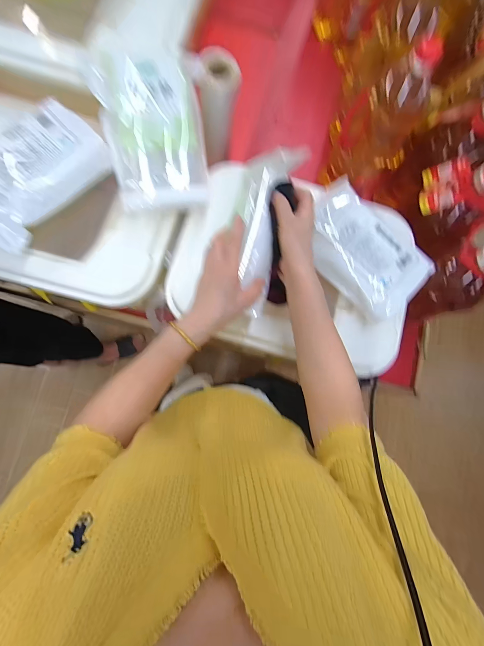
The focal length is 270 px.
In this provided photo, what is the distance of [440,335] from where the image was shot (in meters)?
1.607

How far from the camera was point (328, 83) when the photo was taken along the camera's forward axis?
0.665m

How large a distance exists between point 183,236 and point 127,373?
296mm

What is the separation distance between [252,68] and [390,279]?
2.016 feet

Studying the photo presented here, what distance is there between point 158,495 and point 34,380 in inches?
59.21

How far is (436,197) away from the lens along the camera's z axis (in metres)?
0.555

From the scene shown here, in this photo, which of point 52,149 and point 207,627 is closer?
point 207,627

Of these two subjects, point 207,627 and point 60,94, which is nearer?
point 207,627

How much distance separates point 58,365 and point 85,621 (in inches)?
59.02

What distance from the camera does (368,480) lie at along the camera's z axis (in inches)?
11.11

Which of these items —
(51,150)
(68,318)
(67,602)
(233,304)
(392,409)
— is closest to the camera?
(67,602)

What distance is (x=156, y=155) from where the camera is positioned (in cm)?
45.3

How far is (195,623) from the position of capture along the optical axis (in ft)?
0.545

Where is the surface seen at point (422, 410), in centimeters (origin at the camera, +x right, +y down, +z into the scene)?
(104.5, 50.6, 158.6)

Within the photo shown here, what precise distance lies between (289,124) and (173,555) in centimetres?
81.1

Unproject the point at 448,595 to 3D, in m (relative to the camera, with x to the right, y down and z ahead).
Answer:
(0.150, 0.197, 0.199)

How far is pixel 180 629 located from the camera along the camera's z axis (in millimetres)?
162

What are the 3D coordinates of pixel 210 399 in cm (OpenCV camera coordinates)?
(-4.8, 11.8, 42.0)

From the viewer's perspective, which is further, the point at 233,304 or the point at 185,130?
the point at 185,130

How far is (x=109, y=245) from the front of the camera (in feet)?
1.607

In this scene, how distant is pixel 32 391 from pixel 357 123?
1693 mm

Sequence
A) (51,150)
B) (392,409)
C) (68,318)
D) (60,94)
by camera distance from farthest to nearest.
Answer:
1. (392,409)
2. (68,318)
3. (60,94)
4. (51,150)

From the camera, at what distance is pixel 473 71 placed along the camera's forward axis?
2.023 feet
